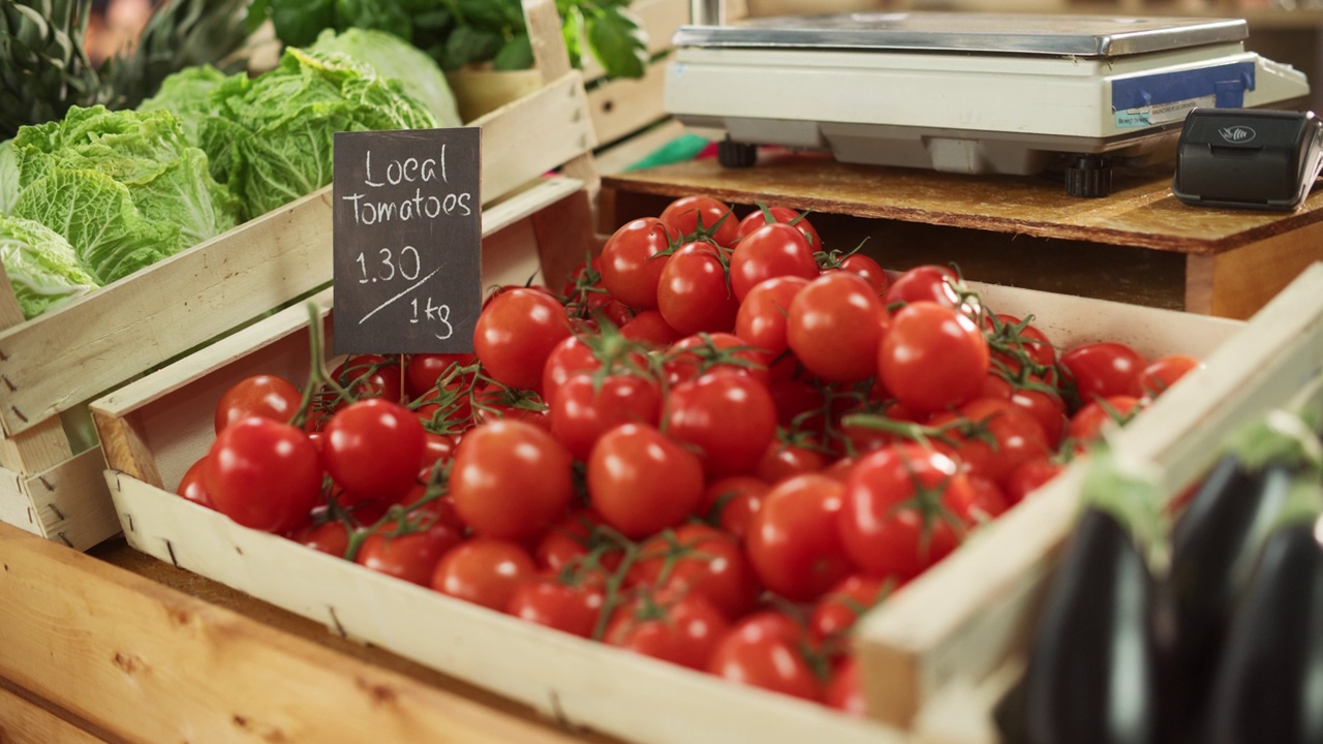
- Longest side of the digital weighing scale at pixel [967, 89] — how long?
Options: 19.8 cm | 42.3 cm
- 42.3 cm
- Set the gripper width for the ripe red tomato at pixel [903, 509]: how wide is it?
Options: 6.2 cm | 11.6 cm
- 6.2 cm
- How wide do my fingers need to spread to hold the black sign stake at pixel [406, 241]?
Options: 9.0 cm | 5.2 cm | 15.7 cm
- 9.0 cm
- How far are the cluster of tomatoes at pixel [680, 442] and the ripe red tomato at pixel [903, 509] from each other?
Options: 24.9 cm | 13.8 cm | 7.6 cm
- 13.8 cm
